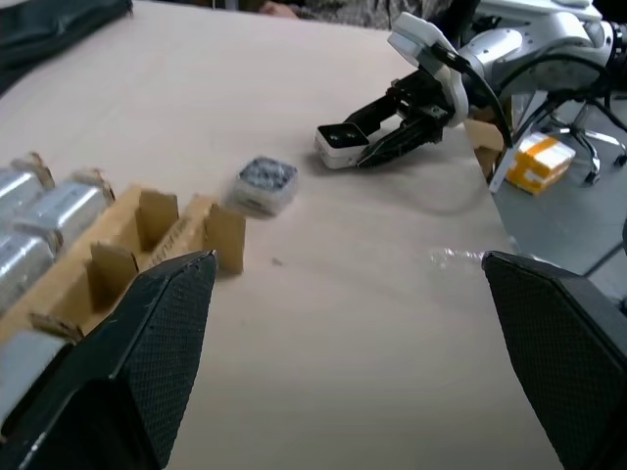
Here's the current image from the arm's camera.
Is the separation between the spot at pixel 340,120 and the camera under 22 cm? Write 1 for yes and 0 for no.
0

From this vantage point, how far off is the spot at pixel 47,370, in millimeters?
147 mm

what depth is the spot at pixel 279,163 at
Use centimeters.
30.5 cm

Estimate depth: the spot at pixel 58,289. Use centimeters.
17.8 cm

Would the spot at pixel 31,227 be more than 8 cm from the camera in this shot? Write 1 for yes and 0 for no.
1

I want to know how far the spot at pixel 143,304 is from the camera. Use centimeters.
6.8 cm

